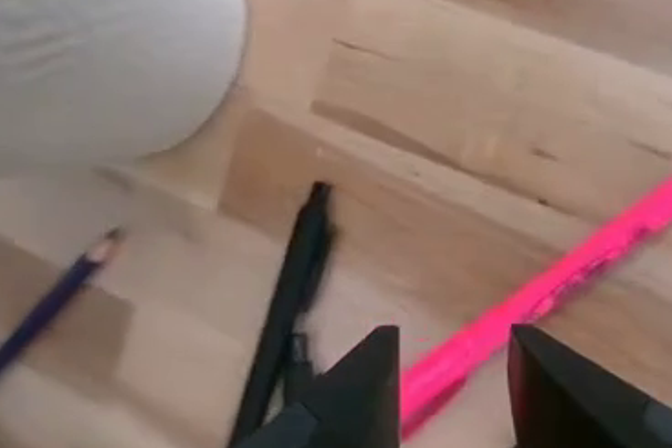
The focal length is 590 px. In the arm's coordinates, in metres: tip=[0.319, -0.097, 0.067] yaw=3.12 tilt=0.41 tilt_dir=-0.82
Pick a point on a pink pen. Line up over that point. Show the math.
Pink pen: pixel (548, 295)
Spot straight below the gripper: (511, 293)
Offset right in the picture ≈ 0.011 m
Offset up in the picture ≈ 0.000 m
Picture right, in the arm's axes = (cos(yaw), sin(yaw)) = (cos(3.12), sin(3.12)) = (-1.000, 0.022)
Picture up, in the arm's axes = (-sin(yaw), cos(yaw)) = (-0.022, -1.000)
Move = offset right × picture right + offset up × picture up = 0.011 × (-1.000, 0.022) + 0.000 × (-0.022, -1.000) = (-0.011, 0.000) m
New position = tip + move = (0.319, -0.097) + (-0.011, 0.000) = (0.308, -0.097) m
Length of the move = √((-0.011)² + 0.000²) = 0.011 m
Lined up to begin with (within 0.02 m)? 0.011 < 0.02, so yes
